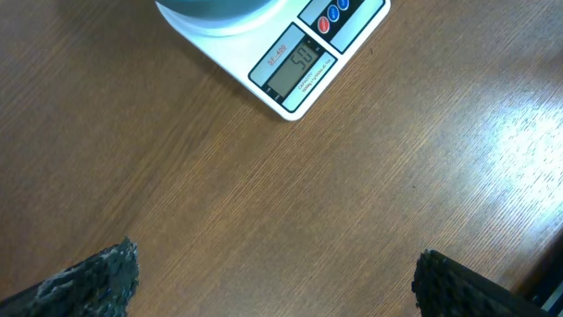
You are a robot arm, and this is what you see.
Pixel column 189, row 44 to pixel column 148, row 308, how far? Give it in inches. About 10.5 inches
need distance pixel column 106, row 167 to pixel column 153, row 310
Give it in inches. About 5.9 inches
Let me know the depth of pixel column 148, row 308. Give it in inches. About 11.5 inches
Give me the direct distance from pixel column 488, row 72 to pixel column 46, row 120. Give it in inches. About 17.8 inches
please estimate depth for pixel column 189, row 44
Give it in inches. About 12.2 inches
